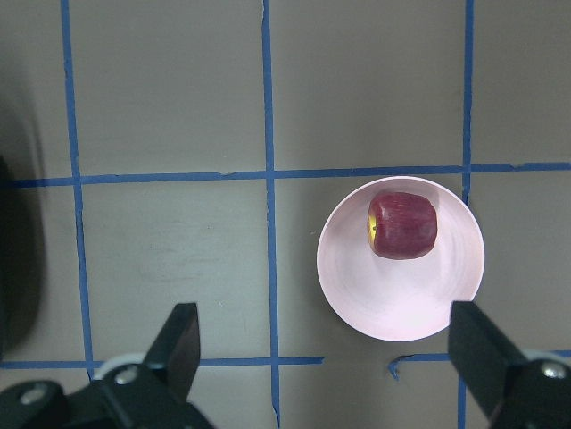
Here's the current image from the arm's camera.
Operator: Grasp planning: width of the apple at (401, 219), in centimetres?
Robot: 7.3cm.
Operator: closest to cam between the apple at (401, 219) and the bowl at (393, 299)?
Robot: The apple.
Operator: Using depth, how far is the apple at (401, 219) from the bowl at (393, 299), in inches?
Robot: 5.1in.
